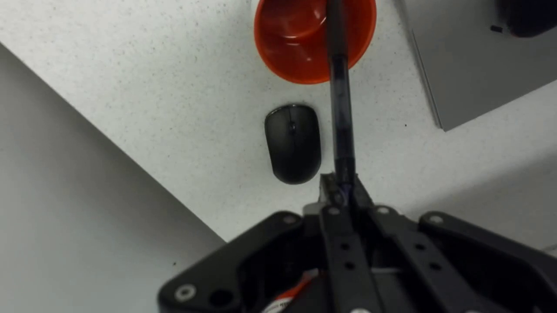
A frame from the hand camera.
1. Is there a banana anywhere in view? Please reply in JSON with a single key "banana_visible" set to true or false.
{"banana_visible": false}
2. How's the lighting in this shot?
Fairly dim, with soft shadows
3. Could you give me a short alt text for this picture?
A black robotic gripper reaches over a pale speckled surface with a black computer mouse and an orange-red container.
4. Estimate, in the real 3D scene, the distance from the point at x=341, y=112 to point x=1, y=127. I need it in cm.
38.6 cm.
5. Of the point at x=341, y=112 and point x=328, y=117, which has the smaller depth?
The point at x=341, y=112.
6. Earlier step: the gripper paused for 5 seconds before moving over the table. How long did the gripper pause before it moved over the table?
It paused for 5 seconds.
